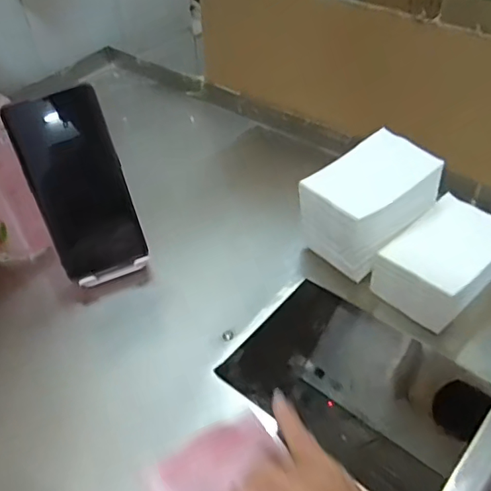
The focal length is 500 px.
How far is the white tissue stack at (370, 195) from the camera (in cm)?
44.3
